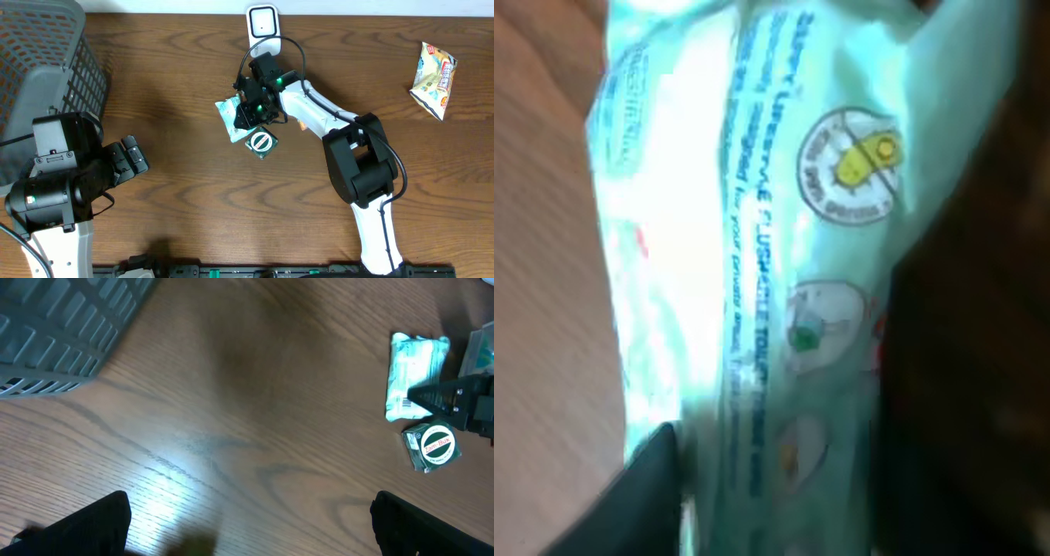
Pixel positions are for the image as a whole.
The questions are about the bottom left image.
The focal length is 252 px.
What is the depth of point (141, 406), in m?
0.316
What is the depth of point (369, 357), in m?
0.362
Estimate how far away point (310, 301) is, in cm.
34.7
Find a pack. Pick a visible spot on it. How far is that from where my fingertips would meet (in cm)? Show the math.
Where the fingertips would meet: at (246, 506), depth ≈ 9.5 cm
Pack: at (412, 375), depth ≈ 35.4 cm
Ahead = object depth - fingertip depth = 35.4 - 9.5 = 25.9 cm
Right of the fingertips ≈ 23.4 cm
Down from the fingertips ≈ -9.3 cm
Distance = √(ahead² + right² + down²) = √(25.9² + 23.4² + (-9.3)²) = 36.1 cm
